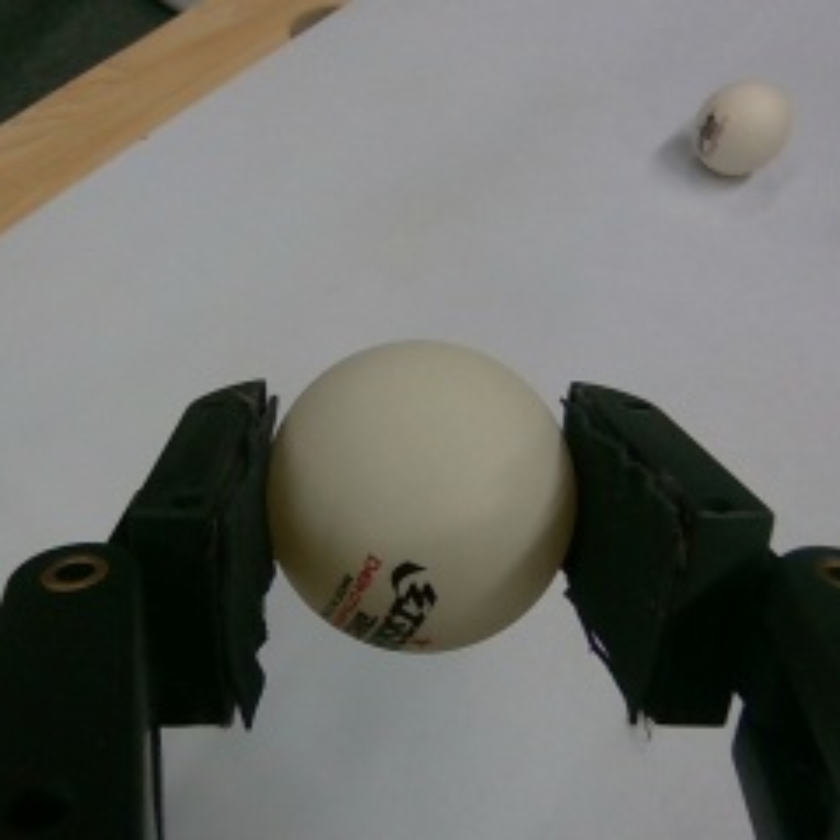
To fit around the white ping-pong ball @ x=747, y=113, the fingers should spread 3.7 centimeters.
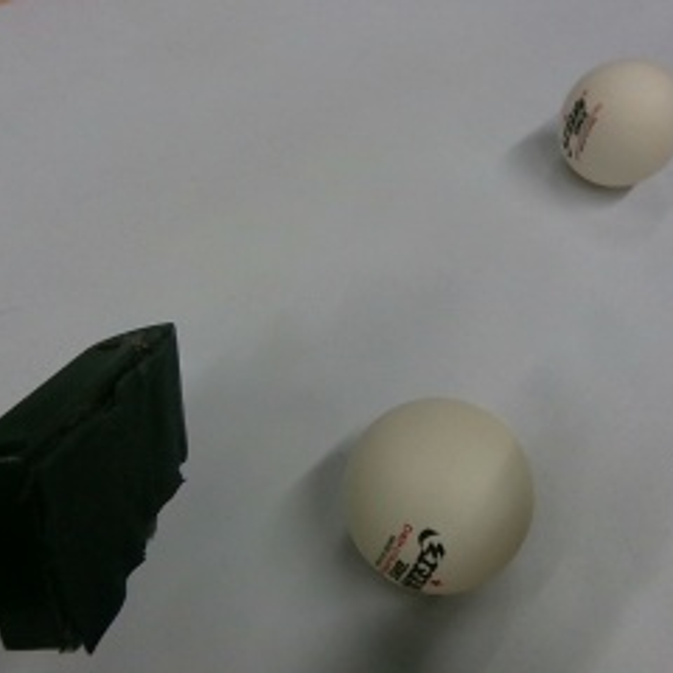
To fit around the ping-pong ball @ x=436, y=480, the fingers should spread 3.6 centimeters.
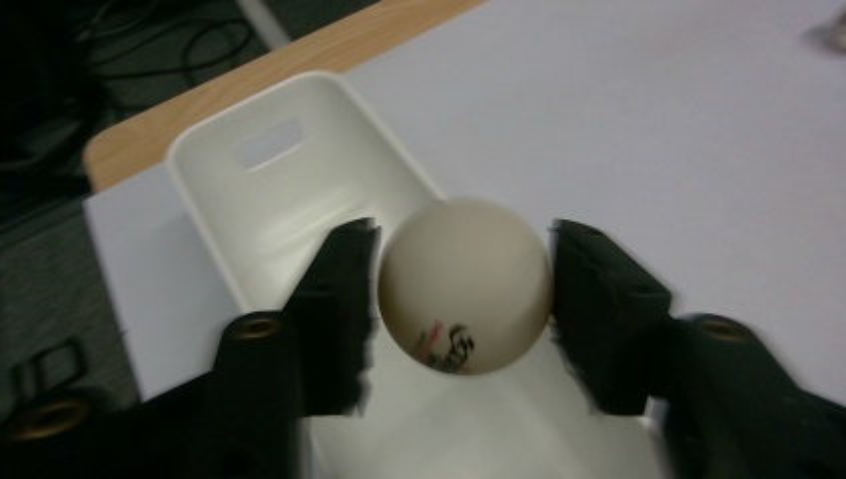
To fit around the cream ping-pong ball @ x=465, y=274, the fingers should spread 3.7 centimeters.
